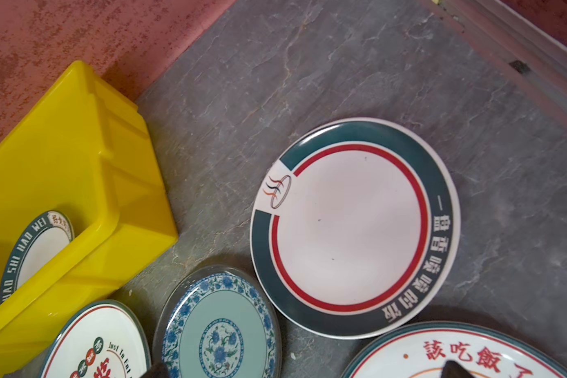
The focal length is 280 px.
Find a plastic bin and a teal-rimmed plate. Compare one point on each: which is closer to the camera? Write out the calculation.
Plastic bin: at (74, 163), depth ≈ 42.7 cm
Teal-rimmed plate: at (355, 219), depth ≈ 25.1 cm
Comparison: 25.1 < 42.7
Answer: teal-rimmed plate
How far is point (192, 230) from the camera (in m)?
0.330
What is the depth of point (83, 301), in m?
0.334
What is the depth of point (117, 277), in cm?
32.5
